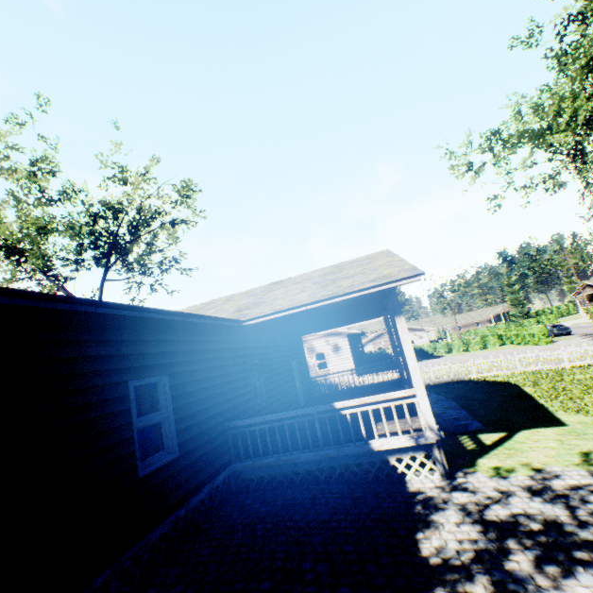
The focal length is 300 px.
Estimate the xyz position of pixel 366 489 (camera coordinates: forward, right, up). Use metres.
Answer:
(6.39, 1.49, -4.11)

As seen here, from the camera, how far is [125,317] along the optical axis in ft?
13.7

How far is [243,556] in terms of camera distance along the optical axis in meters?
4.83

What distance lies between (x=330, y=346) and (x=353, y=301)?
17.6 m

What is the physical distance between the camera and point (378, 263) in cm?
944

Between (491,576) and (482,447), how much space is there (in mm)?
4653

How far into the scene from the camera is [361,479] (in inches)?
272

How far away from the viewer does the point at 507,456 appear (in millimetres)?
7035

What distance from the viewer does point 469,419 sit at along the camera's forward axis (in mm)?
9786

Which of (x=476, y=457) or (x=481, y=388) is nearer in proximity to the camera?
(x=476, y=457)

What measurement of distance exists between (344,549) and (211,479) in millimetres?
3390

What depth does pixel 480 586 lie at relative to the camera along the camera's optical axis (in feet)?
11.9

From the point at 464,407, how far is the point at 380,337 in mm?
38762

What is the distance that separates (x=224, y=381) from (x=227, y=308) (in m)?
2.70

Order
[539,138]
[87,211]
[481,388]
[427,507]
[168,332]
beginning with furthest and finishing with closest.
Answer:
[87,211] → [539,138] → [481,388] → [168,332] → [427,507]

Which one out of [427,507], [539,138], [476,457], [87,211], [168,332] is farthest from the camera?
[87,211]

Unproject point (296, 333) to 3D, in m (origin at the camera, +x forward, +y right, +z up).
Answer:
(15.42, 0.02, -1.92)

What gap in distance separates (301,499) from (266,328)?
5102mm

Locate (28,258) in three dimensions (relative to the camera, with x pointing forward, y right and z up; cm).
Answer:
(2088, -1853, 263)

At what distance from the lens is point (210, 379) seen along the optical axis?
25.4ft

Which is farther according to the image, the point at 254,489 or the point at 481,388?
the point at 481,388

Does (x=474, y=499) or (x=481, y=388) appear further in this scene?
(x=481, y=388)

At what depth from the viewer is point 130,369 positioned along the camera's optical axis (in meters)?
5.42
